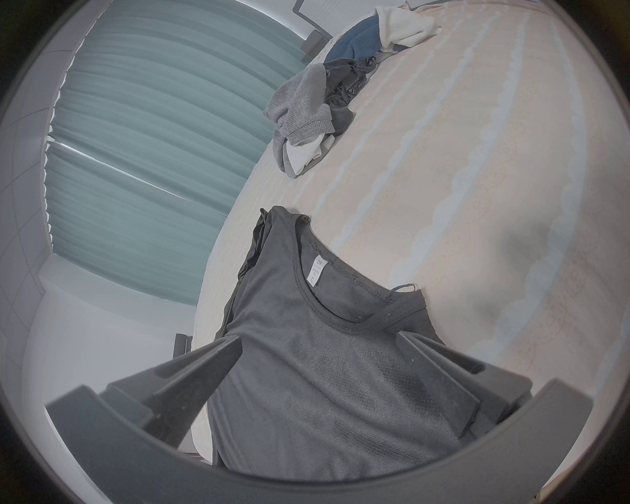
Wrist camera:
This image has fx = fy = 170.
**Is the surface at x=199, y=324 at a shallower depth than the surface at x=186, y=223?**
yep

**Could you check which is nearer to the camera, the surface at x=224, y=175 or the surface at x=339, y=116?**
the surface at x=339, y=116

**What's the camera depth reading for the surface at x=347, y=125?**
247 millimeters

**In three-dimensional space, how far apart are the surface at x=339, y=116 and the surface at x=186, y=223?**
1785 millimeters

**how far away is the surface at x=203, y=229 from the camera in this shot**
1544 millimeters

